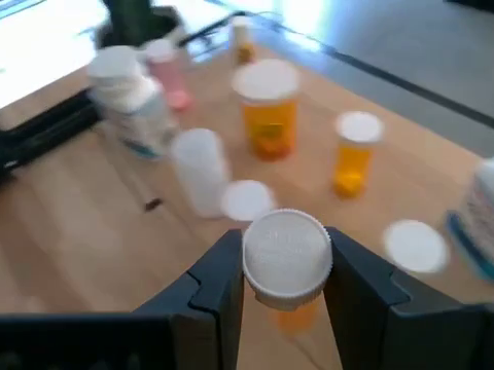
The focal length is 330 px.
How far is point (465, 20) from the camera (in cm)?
212.0
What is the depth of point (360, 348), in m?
0.072
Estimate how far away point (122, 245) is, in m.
0.410
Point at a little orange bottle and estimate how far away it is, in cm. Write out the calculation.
Location: (286, 261)
Opposite edges: (252, 288), (331, 249)
Apparent size = √((331 - 252)² + (288 - 249)²) = 88 px
True size ≈ 2.4 cm
Distance = focal length × true size / apparent size = 330 × 2.4 / 88 = 9.0 cm
